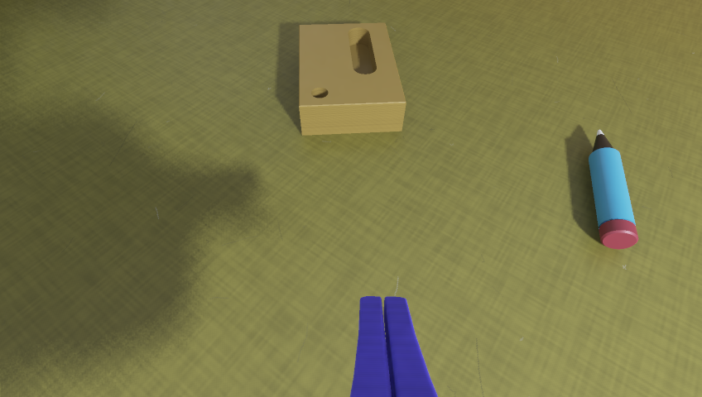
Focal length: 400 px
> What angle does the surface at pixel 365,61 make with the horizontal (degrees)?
0
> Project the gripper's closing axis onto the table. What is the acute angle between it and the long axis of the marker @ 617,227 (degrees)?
76
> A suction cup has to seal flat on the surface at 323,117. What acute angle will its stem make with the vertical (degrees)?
90
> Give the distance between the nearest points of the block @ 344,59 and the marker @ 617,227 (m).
0.127
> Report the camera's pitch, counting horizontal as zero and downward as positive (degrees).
52
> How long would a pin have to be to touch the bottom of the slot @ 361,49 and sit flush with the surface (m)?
0.015
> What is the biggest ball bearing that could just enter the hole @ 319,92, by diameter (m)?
0.012
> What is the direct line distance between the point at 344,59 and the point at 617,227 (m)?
0.211
